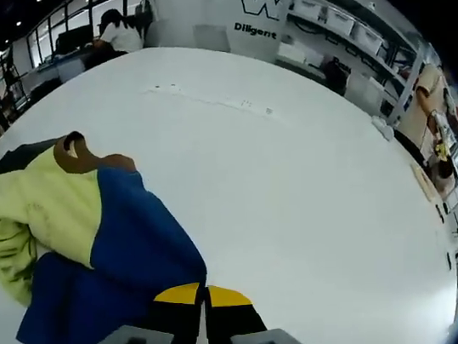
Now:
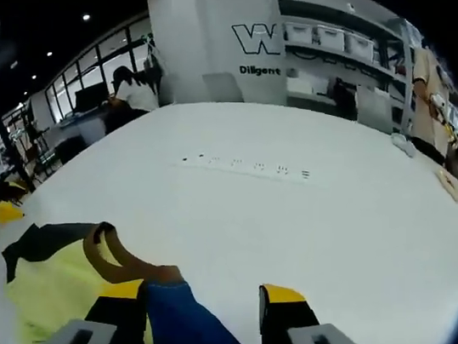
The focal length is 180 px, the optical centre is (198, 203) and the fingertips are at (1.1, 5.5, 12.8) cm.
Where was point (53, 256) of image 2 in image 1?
[26, 166]
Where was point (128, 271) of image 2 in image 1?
[90, 162]
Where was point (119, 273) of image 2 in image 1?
[82, 167]
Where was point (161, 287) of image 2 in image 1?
[115, 169]
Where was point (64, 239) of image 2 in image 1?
[36, 152]
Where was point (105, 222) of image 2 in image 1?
[76, 131]
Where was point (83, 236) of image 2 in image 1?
[54, 143]
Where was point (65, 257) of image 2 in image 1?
[36, 164]
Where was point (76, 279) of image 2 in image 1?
[44, 179]
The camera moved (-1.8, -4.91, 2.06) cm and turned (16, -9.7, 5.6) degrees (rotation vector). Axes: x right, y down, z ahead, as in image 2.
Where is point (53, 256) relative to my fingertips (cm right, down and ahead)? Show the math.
Same point in image 1: (26, 166)
Lens distortion: too large to triangulate
Depth by eye ≈ 19.5 cm
Right of the camera ≈ -21.7 cm
Down from the camera ≈ 7.9 cm
Offset = (right, down, depth) - fingertips = (-21.7, 7.9, 19.5) - (1.1, 5.5, 12.8) = (-22.8, 2.4, 6.7) cm
Between the fingers? no
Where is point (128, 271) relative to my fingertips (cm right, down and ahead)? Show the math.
Same point in image 1: (90, 162)
Lens distortion: too large to triangulate
Depth by eye ≈ 16.4 cm
Right of the camera ≈ -7.1 cm
Down from the camera ≈ 6.9 cm
Offset = (right, down, depth) - fingertips = (-7.1, 6.9, 16.4) - (1.1, 5.5, 12.8) = (-8.2, 1.4, 3.6) cm
Between the fingers? no
